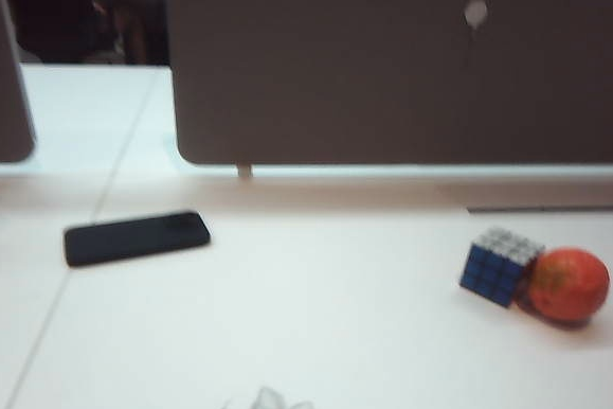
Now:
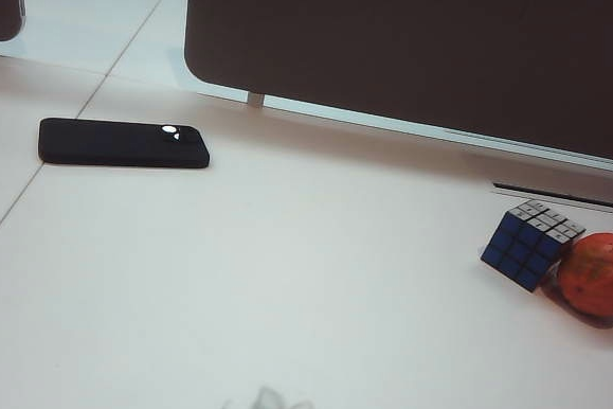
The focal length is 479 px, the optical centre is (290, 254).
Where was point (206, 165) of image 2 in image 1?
[208, 242]
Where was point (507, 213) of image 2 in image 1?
[473, 242]
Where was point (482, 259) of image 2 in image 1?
[460, 284]
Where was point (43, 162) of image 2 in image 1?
[70, 267]
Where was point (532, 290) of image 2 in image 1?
[507, 306]
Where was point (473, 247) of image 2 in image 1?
[451, 275]
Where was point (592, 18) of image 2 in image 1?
[529, 50]
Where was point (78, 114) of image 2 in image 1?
[95, 219]
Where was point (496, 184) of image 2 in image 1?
[470, 211]
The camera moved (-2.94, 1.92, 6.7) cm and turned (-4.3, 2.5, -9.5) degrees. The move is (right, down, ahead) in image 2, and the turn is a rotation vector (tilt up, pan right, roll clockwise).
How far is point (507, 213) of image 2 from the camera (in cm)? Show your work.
Same point in image 1: (473, 242)
Lens distortion: small
Corrected for the turn = (473, 242) rotated by (4.3, -2.5, 9.5) degrees = (452, 235)
Shift in x = 452 - 507 = -55 px
Pixels from centre = 452 - 290 = 162 px
Depth = (focal length * move right - pixels from centre * move ahead) / shift = (479 * (-2.94) - 162 * 6.7) / (-55) = (-1408.26 - 1085.4) / (-55) = -2493.66 / (-55) = 45.3 cm
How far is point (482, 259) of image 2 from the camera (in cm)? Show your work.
Same point in image 1: (460, 284)
Lens distortion: small
Corrected for the turn = (460, 284) rotated by (4.3, -2.5, 9.5) degrees = (432, 273)
Shift in x = 432 - 482 = -50 px
Pixels from centre = 432 - 290 = 142 px
Depth = (focal length * move right - pixels from centre * move ahead) / shift = (479 * (-2.94) - 142 * 6.7) / (-50) = (-1408.26 - 951.4) / (-50) = -2359.66 / (-50) = 47.2 cm
